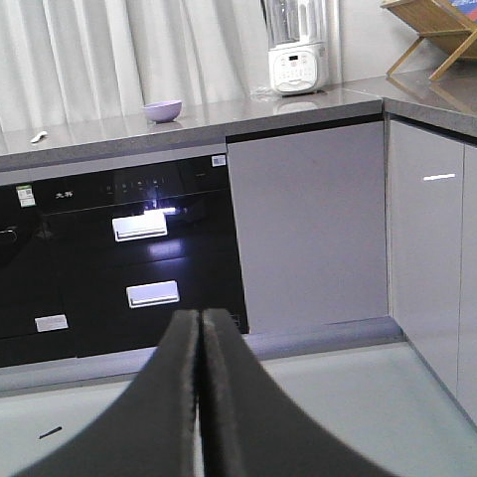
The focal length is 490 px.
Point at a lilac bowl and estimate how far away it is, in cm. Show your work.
Pixel: (161, 110)
Edge pixels: (145, 115), (181, 109)
Size in pixels = sqrt((181 - 145)^2 + (115 - 109)^2) = 36 px
Real size ≈ 11.9 cm
Distance from the camera = focal length * real size / size in pixels = 490 * 11.9 / 36 = 162.0 cm
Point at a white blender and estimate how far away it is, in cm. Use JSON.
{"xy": [296, 49], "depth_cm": 170.4}
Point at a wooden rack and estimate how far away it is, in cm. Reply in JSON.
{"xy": [440, 35], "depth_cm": 172.6}
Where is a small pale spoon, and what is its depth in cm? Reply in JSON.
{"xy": [39, 138], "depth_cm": 163.7}
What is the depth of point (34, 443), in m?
1.478
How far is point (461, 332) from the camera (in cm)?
114.4
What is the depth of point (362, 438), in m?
1.290
